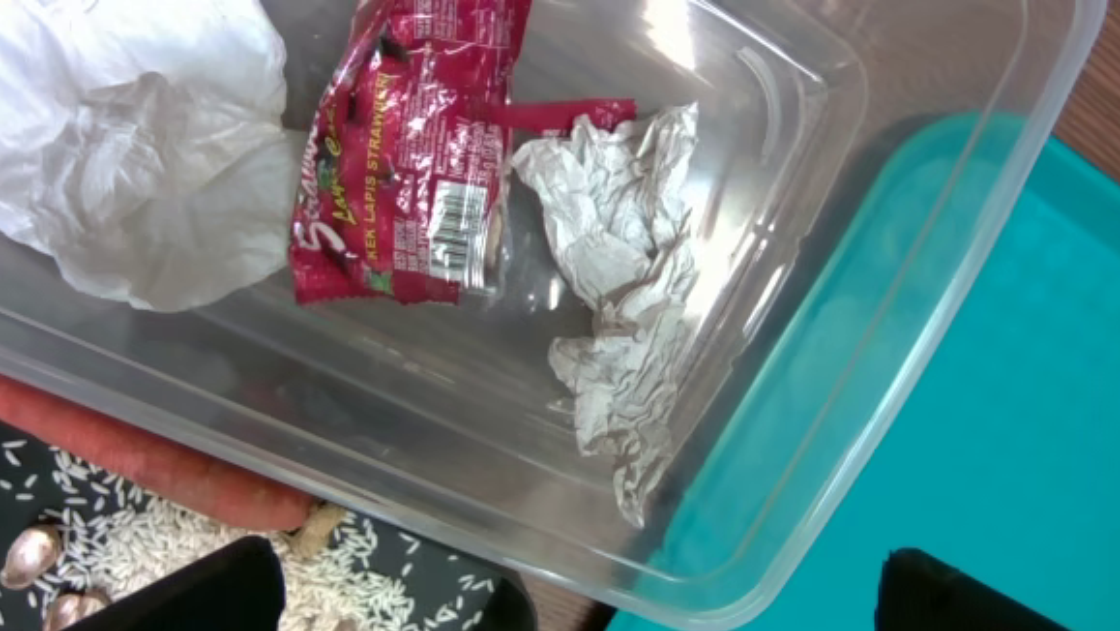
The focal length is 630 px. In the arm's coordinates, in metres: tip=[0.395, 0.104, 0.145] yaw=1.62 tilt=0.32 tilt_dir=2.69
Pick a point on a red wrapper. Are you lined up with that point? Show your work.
Red wrapper: pixel (397, 233)
Where the gripper would land: (520, 372)
Gap right in the picture ≈ -0.039 m
Gap up in the picture ≈ 0.052 m
Picture right, in the arm's axes = (cos(yaw), sin(yaw)) = (cos(1.62), sin(1.62)) = (-0.049, 0.999)
Picture up, in the arm's axes = (-sin(yaw), cos(yaw)) = (-0.999, -0.049)
Move = gap right × picture right + gap up × picture up = -0.039 × (-0.049, 0.999) + 0.052 × (-0.999, -0.049) = (-0.050, -0.042) m
Target = tip + move = (0.395, 0.104) + (-0.050, -0.042) = (0.345, 0.062) m
Length of the move = √((-0.050)² + (-0.042)²) = 0.065 m
Lined up (within 0.02 m)? 0.065 ≥ 0.02, so no
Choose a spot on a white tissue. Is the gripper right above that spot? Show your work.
White tissue: pixel (604, 177)
Where the gripper would land: (520, 372)
Gap right in the picture ≈ 0.028 m
Gap up in the picture ≈ 0.071 m
Picture right, in the arm's axes = (cos(yaw), sin(yaw)) = (cos(1.62), sin(1.62)) = (-0.049, 0.999)
Picture up, in the arm's axes = (-sin(yaw), cos(yaw)) = (-0.999, -0.049)
Move = gap right × picture right + gap up × picture up = 0.028 × (-0.049, 0.999) + 0.071 × (-0.999, -0.049) = (-0.072, 0.024) m
Target = tip + move = (0.395, 0.104) + (-0.072, 0.024) = (0.323, 0.128) m
Length of the move = √((-0.072)² + 0.024²) = 0.076 m
Lined up (within 0.02 m)? 0.076 ≥ 0.02, so no
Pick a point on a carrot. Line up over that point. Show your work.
Carrot: pixel (190, 477)
Where the gripper would land: (520, 372)
Gap right in the picture ≈ -0.109 m
Gap up in the picture ≈ -0.028 m
Picture right, in the arm's axes = (cos(yaw), sin(yaw)) = (cos(1.62), sin(1.62)) = (-0.049, 0.999)
Picture up, in the arm's axes = (-sin(yaw), cos(yaw)) = (-0.999, -0.049)
Move = gap right × picture right + gap up × picture up = -0.109 × (-0.049, 0.999) + (-0.028) × (-0.999, -0.049) = (0.033, -0.108) m
Target = tip + move = (0.395, 0.104) + (0.033, -0.108) = (0.428, -0.004) m
Length of the move = √(0.033² + (-0.108)²) = 0.113 m
Lined up before the move (within 0.02 m)? 0.113 ≥ 0.02, so no
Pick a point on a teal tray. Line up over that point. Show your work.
Teal tray: pixel (1030, 477)
Where the gripper would land: (520, 372)
Gap right in the picture ≈ 0.232 m
Gap up in the picture ≈ -0.055 m
Picture right, in the arm's axes = (cos(yaw), sin(yaw)) = (cos(1.62), sin(1.62)) = (-0.049, 0.999)
Picture up, in the arm's axes = (-sin(yaw), cos(yaw)) = (-0.999, -0.049)
Move = gap right × picture right + gap up × picture up = 0.232 × (-0.049, 0.999) + (-0.055) × (-0.999, -0.049) = (0.044, 0.234) m
Target = tip + move = (0.395, 0.104) + (0.044, 0.234) = (0.439, 0.338) m
Length of the move = √(0.044² + 0.234²) = 0.238 m
Lined up before the move (within 0.02 m)? 0.238 ≥ 0.02, so no
